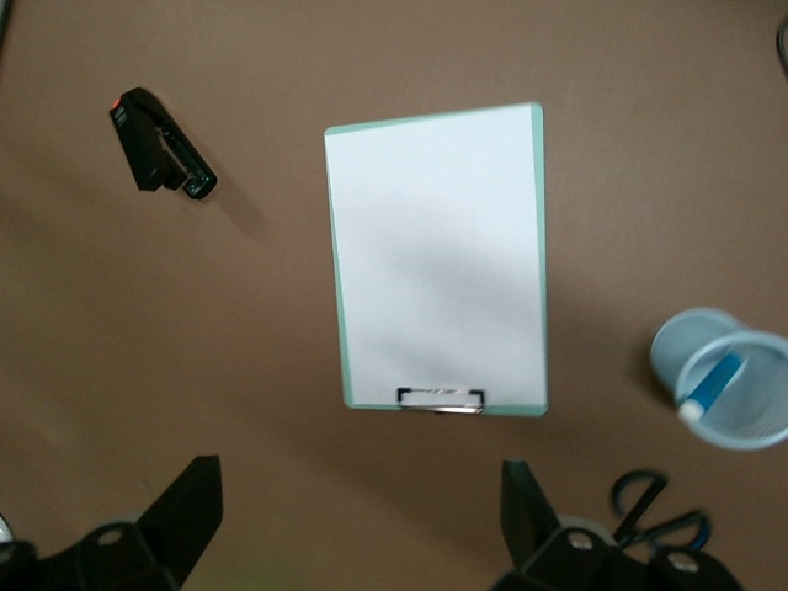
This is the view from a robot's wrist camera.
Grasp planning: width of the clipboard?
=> 220 millimetres.
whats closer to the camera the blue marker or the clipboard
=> The blue marker.
